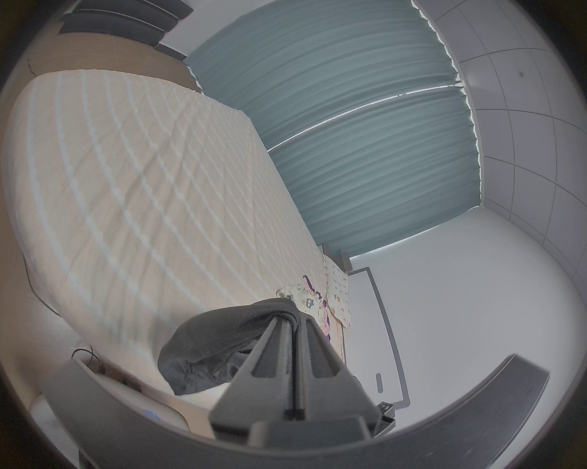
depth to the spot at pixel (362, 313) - 133.9 cm
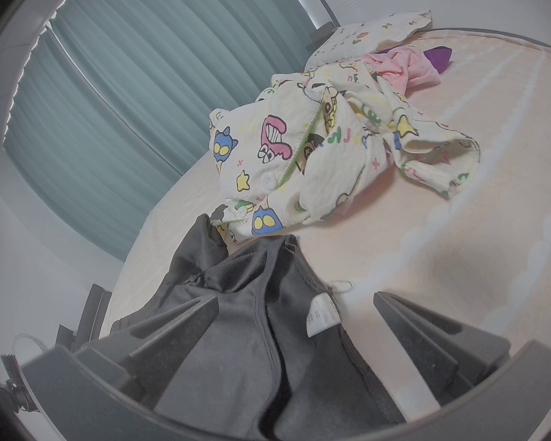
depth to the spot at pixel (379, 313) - 8.9 cm
